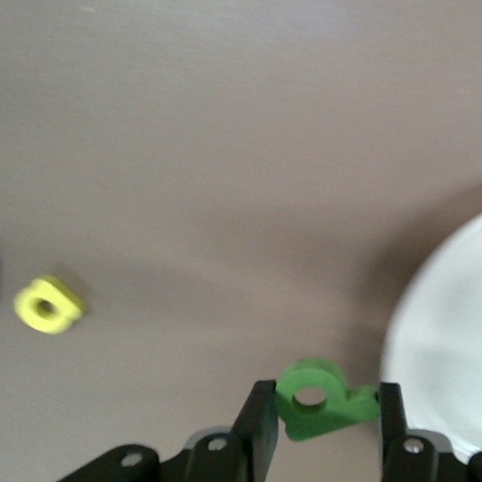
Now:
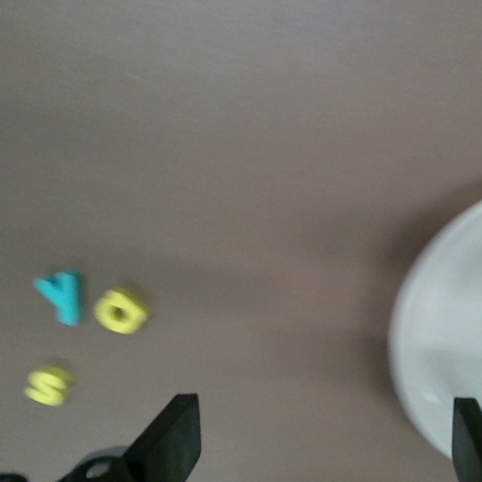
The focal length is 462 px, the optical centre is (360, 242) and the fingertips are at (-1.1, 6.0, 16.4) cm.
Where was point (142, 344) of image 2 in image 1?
[71, 347]
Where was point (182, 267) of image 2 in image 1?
[131, 256]
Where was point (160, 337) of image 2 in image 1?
[94, 340]
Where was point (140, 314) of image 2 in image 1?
[72, 310]
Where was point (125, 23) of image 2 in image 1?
out of view
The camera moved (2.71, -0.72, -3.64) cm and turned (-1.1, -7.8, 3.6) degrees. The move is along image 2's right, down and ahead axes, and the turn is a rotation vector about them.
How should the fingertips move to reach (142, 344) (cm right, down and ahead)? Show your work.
Same point in image 1: (71, 347)
Lens distortion: small
Corrected for the turn = (71, 347) rotated by (1.1, 7.8, -3.6) degrees = (159, 345)
Disparity in x = 159 - 142 = 17 px
Pixels from centre = 159 - 360 = -201 px
Depth = (focal length * move right - pixels from centre * move ahead) / disparity = (462 * 2.71 - (-201) * (-3.64)) / 17 = (1252.02 - 731.64) / 17 = 520.38 / 17 = 30.6 cm
Right of the camera = (x - centre x) * depth / focal length = (142 - 360) * 30.6 / 462 = -14.4 cm
Down from the camera = (y - centre y) * depth / focal length = (344 - 242) * 30.6 / 462 = 6.8 cm
Offset = (right, down, depth) - fingertips = (-14.4, 6.8, 30.6) - (-1.1, 6.0, 16.4) = (-13.3, 0.8, 14.2) cm
Would closing now pinch that exact spot? no
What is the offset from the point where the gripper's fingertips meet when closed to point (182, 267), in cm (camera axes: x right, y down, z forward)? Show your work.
Same point in image 1: (131, 256)
Lens distortion: small
Corrected for the turn = (131, 256) rotated by (1.1, 7.8, -3.6) degrees = (206, 258)
Disparity in x = 206 - 182 = 24 px
Pixels from centre = 206 - 360 = -154 px
Depth = (focal length * move right - pixels from centre * move ahead) / disparity = (462 * 2.71 - (-154) * (-3.64)) / 24 = (1252.02 - 560.56) / 24 = 691.46 / 24 = 28.8 cm
Right of the camera = (x - centre x) * depth / focal length = (182 - 360) * 28.8 / 462 = -11.1 cm
Down from the camera = (y - centre y) * depth / focal length = (267 - 242) * 28.8 / 462 = 1.6 cm
Offset = (right, down, depth) - fingertips = (-11.1, 1.6, 28.8) - (-1.1, 6.0, 16.4) = (-10.0, -4.4, 12.4) cm
Would closing now pinch that exact spot? no
